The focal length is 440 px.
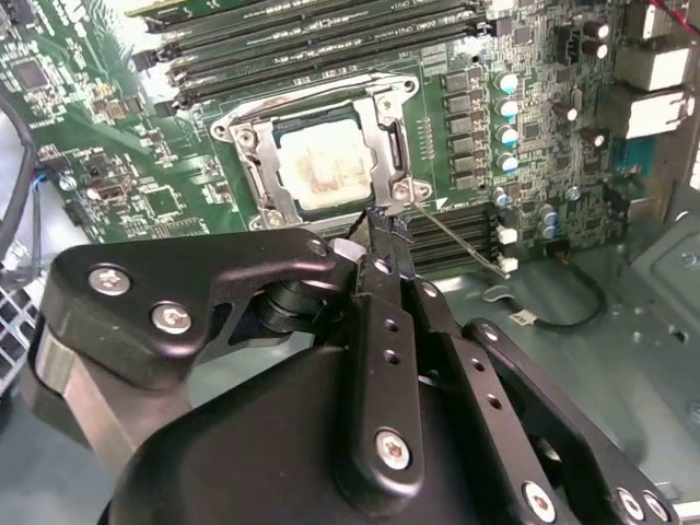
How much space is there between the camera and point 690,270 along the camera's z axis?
0.600ft

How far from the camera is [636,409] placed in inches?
7.14

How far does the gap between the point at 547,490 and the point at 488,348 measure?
0.147 feet

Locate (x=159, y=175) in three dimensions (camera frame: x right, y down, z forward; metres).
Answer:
(-0.098, -0.044, 0.225)

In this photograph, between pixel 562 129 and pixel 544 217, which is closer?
pixel 562 129

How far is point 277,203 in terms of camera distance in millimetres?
230

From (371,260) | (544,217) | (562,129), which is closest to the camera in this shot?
(371,260)

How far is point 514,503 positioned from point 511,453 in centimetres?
1.0

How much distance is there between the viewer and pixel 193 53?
0.190 m

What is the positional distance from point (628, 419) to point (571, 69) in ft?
0.521

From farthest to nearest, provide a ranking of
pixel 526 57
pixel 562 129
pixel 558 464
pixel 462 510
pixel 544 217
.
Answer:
1. pixel 544 217
2. pixel 562 129
3. pixel 526 57
4. pixel 558 464
5. pixel 462 510

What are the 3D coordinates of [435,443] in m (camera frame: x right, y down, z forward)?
(0.015, 0.032, 0.076)

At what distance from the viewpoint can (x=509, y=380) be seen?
0.105 meters

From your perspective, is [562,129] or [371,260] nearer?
[371,260]

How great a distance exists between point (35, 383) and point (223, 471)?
0.043 metres

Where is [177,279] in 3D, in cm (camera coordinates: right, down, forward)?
(-3.1, 0.3, 7.8)

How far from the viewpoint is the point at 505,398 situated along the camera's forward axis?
86mm

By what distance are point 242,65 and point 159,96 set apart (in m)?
0.043

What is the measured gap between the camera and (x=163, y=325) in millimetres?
67

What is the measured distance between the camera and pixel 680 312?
18.2 centimetres

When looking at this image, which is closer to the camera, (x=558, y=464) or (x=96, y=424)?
(x=96, y=424)

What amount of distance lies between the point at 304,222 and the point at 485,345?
0.146 meters

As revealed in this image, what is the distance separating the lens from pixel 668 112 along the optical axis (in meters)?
0.186
